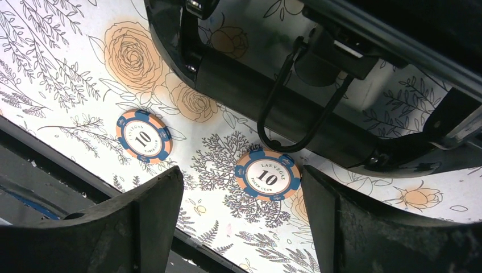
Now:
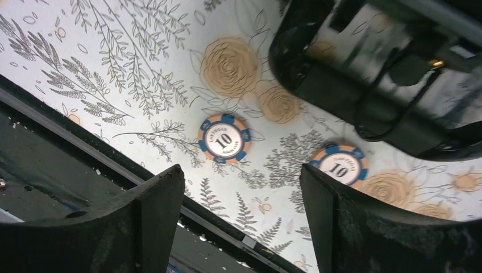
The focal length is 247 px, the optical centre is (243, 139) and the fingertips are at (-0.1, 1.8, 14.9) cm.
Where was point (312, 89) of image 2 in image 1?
[213, 85]
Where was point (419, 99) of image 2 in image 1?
[337, 103]
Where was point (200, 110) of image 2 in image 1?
[115, 104]
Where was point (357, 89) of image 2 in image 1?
[262, 88]
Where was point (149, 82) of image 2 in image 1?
[57, 73]
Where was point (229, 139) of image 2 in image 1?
[148, 138]
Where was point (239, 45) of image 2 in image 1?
[138, 31]
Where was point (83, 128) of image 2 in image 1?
[7, 119]
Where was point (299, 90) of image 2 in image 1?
[198, 85]
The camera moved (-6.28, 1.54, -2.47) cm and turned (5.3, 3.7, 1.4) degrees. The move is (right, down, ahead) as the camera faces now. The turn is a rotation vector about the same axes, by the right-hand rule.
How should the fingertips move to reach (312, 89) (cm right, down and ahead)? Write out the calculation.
In image 1: (213, 85)
Lens distortion: small
With the camera's turn undone = (213, 85) rotated by (-5.3, -3.7, -1.4) degrees = (196, 109)
Parallax in x = 196 - 312 = -116 px
Pixels from centre = 196 - 243 = -47 px
Depth = (focal length · move right - pixels from centre · move ahead) / parallax = (247 · (-6.28) - (-47) · (-2.47)) / (-116) = (-1551.16 - 116.09) / (-116) = -1667.25 / (-116) = 14.4 cm
Right of the camera = (x - centre x) · depth / focal length = (312 - 243) · 14.4 / 247 = 4.0 cm
Down from the camera = (y - centre y) · depth / focal length = (89 - 139) · 14.4 / 247 = -2.9 cm
Offset = (right, down, depth) - fingertips = (4.0, -2.9, 14.4) - (-0.1, 1.8, 14.9) = (4.1, -4.7, -0.5) cm
Between the fingers? no
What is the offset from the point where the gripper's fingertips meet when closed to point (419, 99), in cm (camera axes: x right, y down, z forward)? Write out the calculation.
In image 1: (337, 103)
Lens distortion: small
With the camera's turn undone = (337, 103) rotated by (-5.3, -3.7, -1.4) degrees = (318, 125)
Parallax in x = 318 - 419 = -101 px
Pixels from centre = 318 - 243 = 75 px
Depth = (focal length · move right - pixels from centre · move ahead) / parallax = (247 · (-6.28) - 75 · (-2.47)) / (-101) = (-1551.16 - (-185.25)) / (-101) = -1365.91 / (-101) = 13.5 cm
Right of the camera ≈ 9.8 cm
Down from the camera ≈ -2.2 cm
Offset = (right, down, depth) - fingertips = (9.8, -2.2, 13.5) - (-0.1, 1.8, 14.9) = (9.9, -4.0, -1.4) cm
Between the fingers? no
